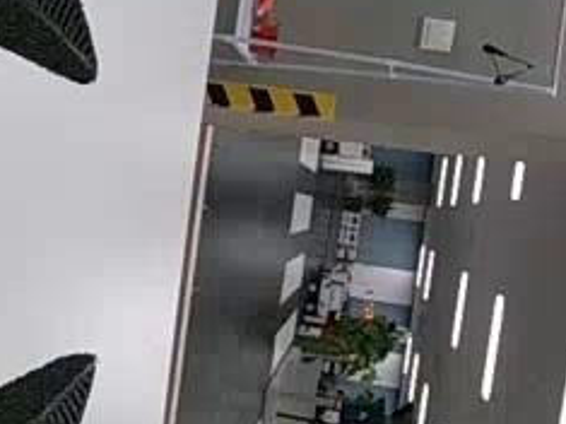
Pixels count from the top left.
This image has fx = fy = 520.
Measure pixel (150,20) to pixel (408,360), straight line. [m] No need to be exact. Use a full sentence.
A straight line from pixel (150,20) to pixel (408,360) would be 12.95 meters long.
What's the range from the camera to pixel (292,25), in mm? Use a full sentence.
The camera sees pixel (292,25) at a depth of 2121 millimeters.
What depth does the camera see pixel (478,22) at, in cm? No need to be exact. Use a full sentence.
Pixel (478,22) lies at roughly 199 centimeters from the camera.
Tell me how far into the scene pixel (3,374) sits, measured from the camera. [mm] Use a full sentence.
In camera coordinates, pixel (3,374) has a depth of 324 millimeters.
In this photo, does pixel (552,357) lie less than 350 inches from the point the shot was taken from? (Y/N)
Y.
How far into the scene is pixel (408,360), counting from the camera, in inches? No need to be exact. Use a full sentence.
The camera is separated from pixel (408,360) by 489 inches.
